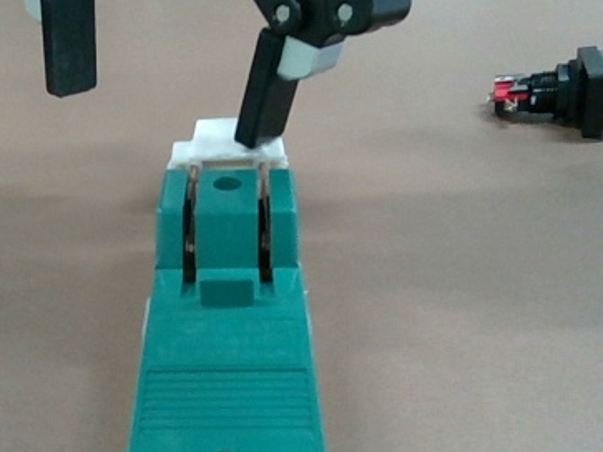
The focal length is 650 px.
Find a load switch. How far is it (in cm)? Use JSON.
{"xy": [225, 371], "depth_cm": 15.5}
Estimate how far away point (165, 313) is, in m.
0.172
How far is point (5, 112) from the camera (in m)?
0.367
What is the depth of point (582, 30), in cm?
49.3
